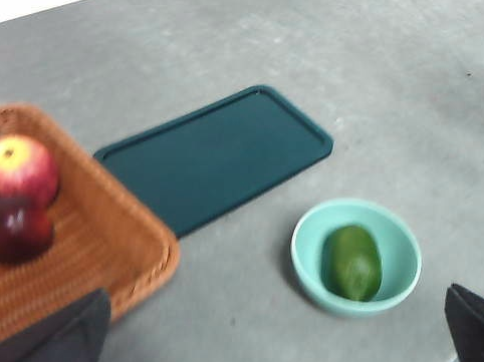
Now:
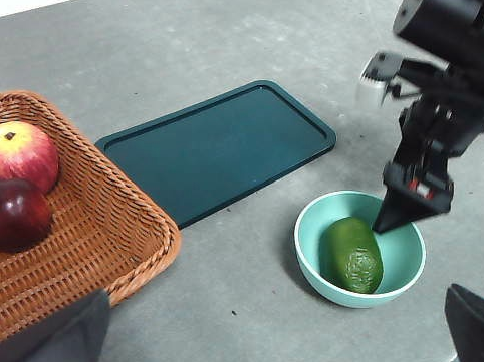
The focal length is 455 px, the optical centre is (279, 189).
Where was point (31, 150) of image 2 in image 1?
[30, 167]
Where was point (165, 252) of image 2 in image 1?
[164, 263]
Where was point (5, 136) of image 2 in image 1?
[4, 154]
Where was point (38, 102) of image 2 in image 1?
[35, 117]
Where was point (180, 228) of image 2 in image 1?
[178, 238]
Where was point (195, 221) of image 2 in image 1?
[194, 230]
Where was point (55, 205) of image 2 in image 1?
[56, 217]
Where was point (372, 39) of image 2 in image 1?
[369, 39]
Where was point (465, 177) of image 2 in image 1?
[462, 181]
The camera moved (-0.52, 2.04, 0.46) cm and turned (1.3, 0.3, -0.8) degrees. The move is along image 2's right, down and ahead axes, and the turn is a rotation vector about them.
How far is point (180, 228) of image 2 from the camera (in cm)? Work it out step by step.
In image 1: (178, 238)
Lens distortion: small
With the camera's turn undone = (178, 238) rotated by (-1.3, -0.3, 0.8) degrees = (174, 247)
Disparity in y = 247 − 228 = 19 px
Pixels from centre = 247 − 189 = 58 px
Depth = (focal length × move down − pixels from centre × move ahead) ÷ disparity = (455 × 2.04 − 58 × 0.46) ÷ 19 = (928.2 − 26.68) ÷ 19 = 901.52 ÷ 19 = 47.4 cm
